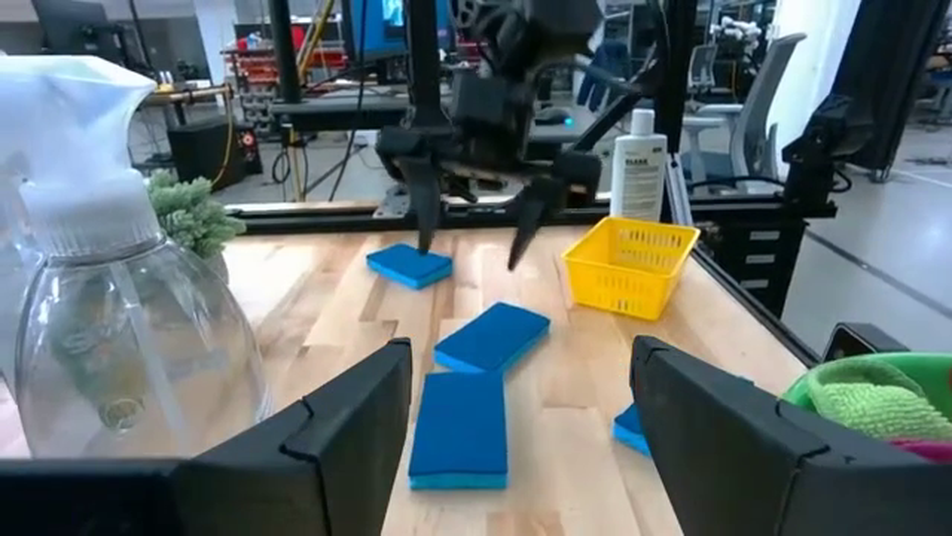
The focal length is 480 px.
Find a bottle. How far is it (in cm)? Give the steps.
Position in the image: (640, 170)
Edge pixels: (614, 162), (666, 167)
Size in the image = sqrt((666 - 614)**2 + (167 - 162)**2) = 52 px
Real size ~ 6.9 cm
Distance from the camera = focal length * real size / size in the image = 480 * 6.9 / 52 = 63.7 cm
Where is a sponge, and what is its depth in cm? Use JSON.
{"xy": [484, 349], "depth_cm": 43.3}
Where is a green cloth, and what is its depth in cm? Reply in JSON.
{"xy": [864, 395], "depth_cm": 15.2}
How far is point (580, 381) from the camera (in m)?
0.404
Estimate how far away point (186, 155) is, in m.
4.256
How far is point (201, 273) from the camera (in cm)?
18.5
